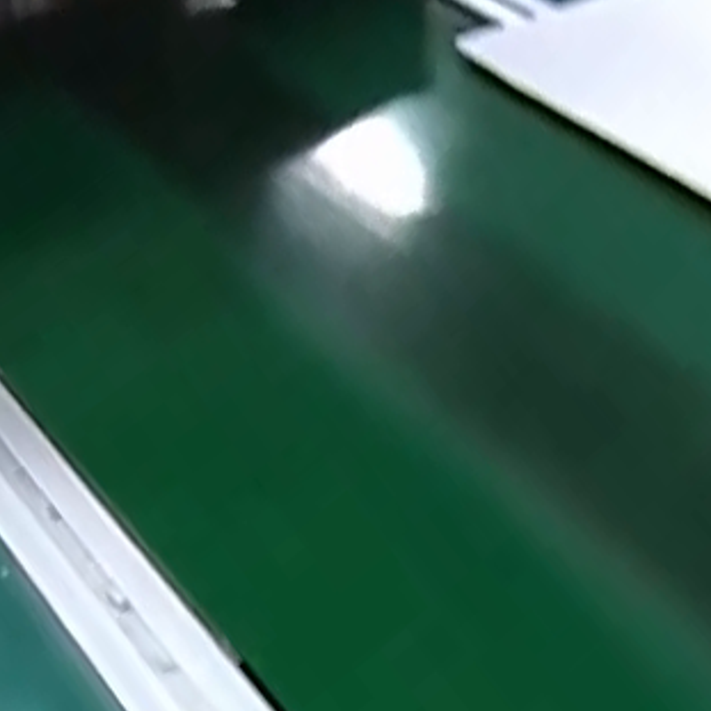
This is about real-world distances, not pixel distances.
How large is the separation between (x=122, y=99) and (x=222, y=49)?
0.257 feet

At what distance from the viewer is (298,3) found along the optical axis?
971mm

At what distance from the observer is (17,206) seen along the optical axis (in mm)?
958

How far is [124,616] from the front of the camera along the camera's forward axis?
0.510 metres

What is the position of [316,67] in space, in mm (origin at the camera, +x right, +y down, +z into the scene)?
(-27, -202, 994)

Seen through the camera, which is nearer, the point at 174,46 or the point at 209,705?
the point at 209,705

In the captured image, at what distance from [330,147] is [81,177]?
0.579 ft

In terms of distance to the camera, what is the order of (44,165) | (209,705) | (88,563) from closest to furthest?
1. (209,705)
2. (88,563)
3. (44,165)

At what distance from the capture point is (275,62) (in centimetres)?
98.6

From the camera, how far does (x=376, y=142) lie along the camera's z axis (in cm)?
100.3

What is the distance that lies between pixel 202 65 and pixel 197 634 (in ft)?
1.865

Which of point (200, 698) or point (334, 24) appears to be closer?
point (200, 698)

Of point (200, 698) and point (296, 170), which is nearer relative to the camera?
point (200, 698)

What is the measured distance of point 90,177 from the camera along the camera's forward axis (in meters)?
0.975

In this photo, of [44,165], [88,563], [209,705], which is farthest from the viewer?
[44,165]

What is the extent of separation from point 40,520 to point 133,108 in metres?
0.479

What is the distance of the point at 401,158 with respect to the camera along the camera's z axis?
1010 mm

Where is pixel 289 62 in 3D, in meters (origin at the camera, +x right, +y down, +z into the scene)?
(-0.046, -0.203, 0.988)

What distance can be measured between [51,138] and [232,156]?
126 millimetres

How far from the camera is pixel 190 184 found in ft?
3.280

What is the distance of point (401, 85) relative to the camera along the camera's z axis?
1.016m

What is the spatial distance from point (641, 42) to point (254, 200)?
0.998ft

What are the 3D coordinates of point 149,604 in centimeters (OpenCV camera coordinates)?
(-7.9, 9.5, 51.1)
